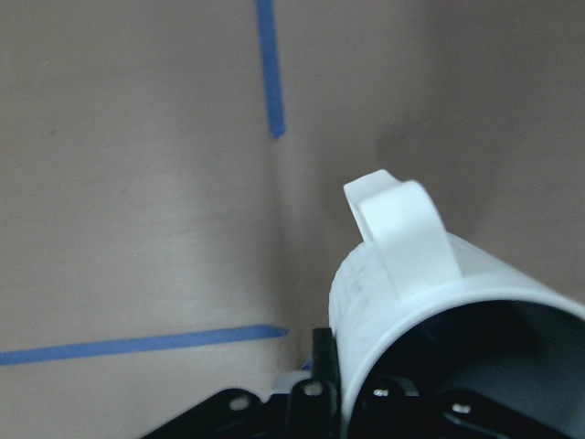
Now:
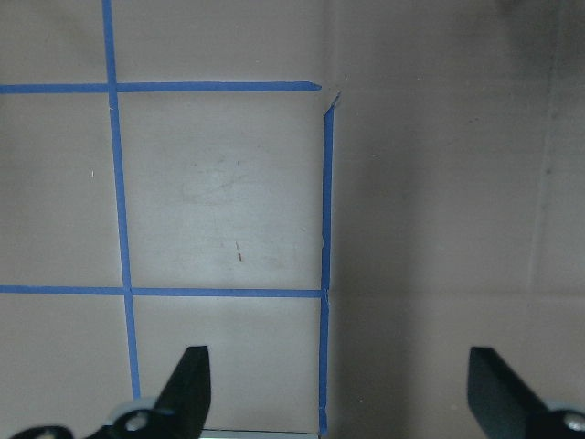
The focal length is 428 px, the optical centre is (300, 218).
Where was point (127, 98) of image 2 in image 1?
[11, 369]
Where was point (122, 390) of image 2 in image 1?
out of view
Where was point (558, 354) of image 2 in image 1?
out of view
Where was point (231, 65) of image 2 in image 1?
[158, 309]
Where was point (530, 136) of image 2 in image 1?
out of view
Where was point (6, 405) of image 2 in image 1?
out of view
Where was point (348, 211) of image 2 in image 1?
out of view
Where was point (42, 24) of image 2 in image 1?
out of view
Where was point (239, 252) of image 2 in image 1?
out of view
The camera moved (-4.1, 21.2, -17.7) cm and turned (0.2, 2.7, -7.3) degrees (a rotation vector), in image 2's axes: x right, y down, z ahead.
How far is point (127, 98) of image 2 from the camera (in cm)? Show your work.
In image 1: (11, 369)
Lens distortion: small
Without the rotation = (11, 369) rotated by (-0.2, -2.7, 7.3) degrees = (-38, 335)
Shift in y = 335 - 98 = 237 px
Pixels from centre = 335 - 218 = 117 px
Depth = (focal length × move down - pixels from centre × move ahead) / shift = (428 × 21.2 - 117 × (-17.7)) / 237 = (9073.6 - (-2070.9)) / 237 = 11144.5 / 237 = 47.0 cm
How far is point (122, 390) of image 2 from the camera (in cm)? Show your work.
In image 1: out of view, so can't triangulate
Depth ≈ 54.3 cm
